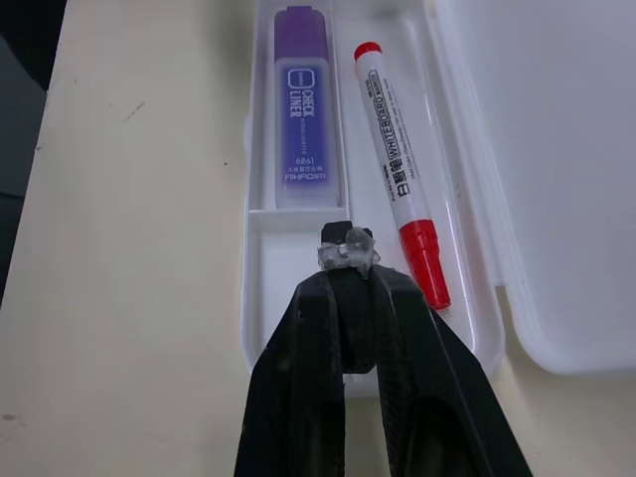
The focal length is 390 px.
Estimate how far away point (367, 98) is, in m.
0.18
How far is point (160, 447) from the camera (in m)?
0.13
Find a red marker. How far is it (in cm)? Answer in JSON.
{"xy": [411, 213], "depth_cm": 15.5}
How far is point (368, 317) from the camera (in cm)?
8.5
